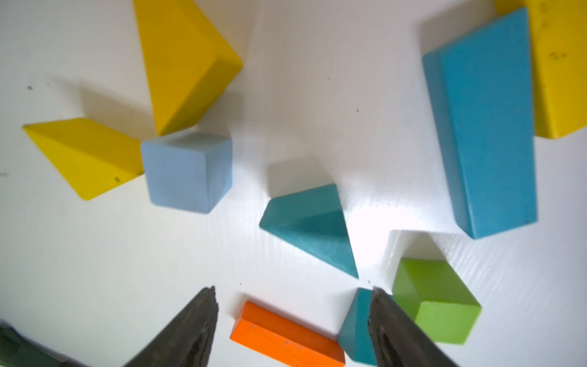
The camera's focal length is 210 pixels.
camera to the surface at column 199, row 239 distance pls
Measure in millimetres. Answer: 143 mm
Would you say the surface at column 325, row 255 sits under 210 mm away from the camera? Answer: yes
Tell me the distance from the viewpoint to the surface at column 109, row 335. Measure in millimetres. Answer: 199 mm
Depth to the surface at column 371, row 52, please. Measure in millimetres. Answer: 92 mm
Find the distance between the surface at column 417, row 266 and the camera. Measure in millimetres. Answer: 127 mm
